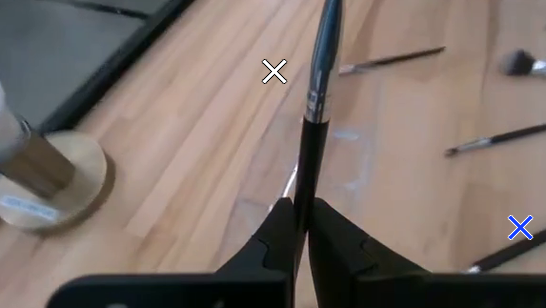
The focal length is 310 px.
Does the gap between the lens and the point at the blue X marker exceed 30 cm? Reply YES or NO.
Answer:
NO
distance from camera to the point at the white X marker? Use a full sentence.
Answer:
The point at the white X marker has a depth from the camera of 35.0 cm.
